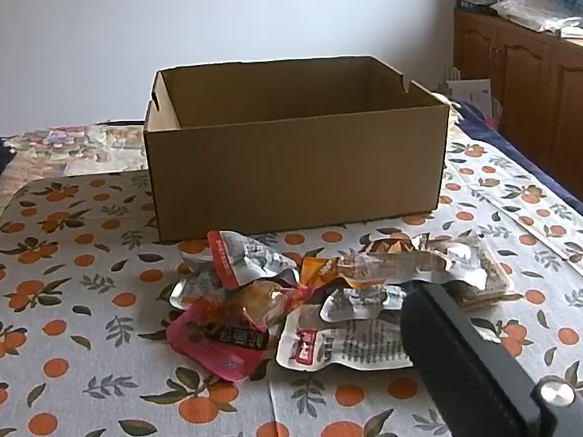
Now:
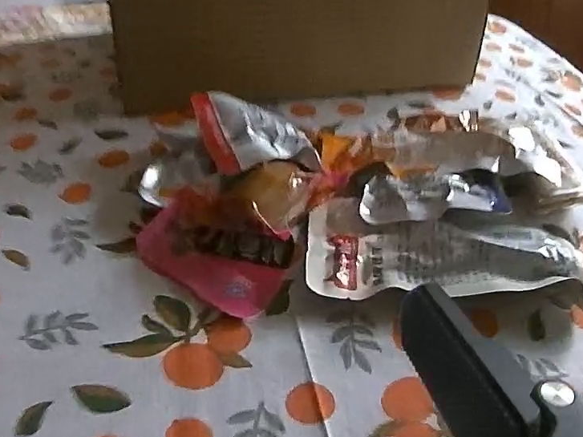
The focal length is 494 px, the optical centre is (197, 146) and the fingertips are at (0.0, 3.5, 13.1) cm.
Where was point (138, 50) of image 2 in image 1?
[170, 195]
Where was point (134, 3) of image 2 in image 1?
[166, 161]
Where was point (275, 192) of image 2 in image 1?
[259, 301]
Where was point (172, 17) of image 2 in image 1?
[195, 173]
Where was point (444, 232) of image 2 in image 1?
[379, 326]
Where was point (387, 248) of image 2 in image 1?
[337, 337]
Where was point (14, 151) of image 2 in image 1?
[77, 267]
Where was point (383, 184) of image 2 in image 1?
[342, 293]
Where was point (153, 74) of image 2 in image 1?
[182, 212]
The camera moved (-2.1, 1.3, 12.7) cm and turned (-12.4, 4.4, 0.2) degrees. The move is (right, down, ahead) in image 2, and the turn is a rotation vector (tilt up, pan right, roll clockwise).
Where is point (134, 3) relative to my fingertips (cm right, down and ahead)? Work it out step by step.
Same point in image 1: (166, 161)
Lens distortion: too large to triangulate
Depth by eye ≈ 32.0 cm
Right of the camera ≈ -4.3 cm
Down from the camera ≈ -9.6 cm
From the fingertips = (right, down, depth) − fingertips = (-4.3, -9.6, 32.0) − (0.0, 3.5, 13.1) = (-4.3, -13.1, 18.9) cm
Between the fingers? no
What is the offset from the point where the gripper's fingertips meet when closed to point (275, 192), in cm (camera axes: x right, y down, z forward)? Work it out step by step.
Same point in image 1: (259, 301)
Lens distortion: small
With the camera's turn undone = (259, 301) rotated by (12.4, -4.4, -0.2) degrees = (219, 189)
Shift in x = 219 − 275 = -56 px
Pixels from centre = 219 − 197 = 22 px
Depth = (focal length × move right − pixels from centre × move ahead) ÷ shift = (494 × (-2.1) − 22 × 12.7) ÷ (-56) = (-1037.4 − 279.4) ÷ (-56) = -1316.8 ÷ (-56) = 23.5 cm
Right of the camera = (x − centre x) × depth ÷ focal length = (275 − 197) × 23.5 ÷ 494 = 3.7 cm
Down from the camera = (y − centre y) × depth ÷ focal length = (192 − 146) × 23.5 ÷ 494 = 2.2 cm
From the fingertips = (right, down, depth) − fingertips = (3.7, 2.2, 23.5) − (0.0, 3.5, 13.1) = (3.7, -1.3, 10.4) cm
Between the fingers? no
